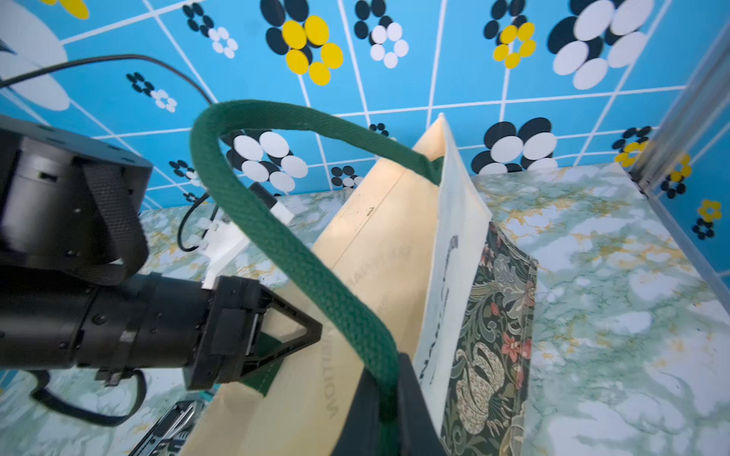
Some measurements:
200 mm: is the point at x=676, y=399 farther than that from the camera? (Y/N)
Y
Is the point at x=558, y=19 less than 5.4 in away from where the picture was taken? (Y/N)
N
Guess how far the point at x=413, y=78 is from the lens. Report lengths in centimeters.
Around 40.0 cm
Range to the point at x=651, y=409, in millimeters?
Around 283 mm
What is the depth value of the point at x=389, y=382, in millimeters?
Around 74 mm
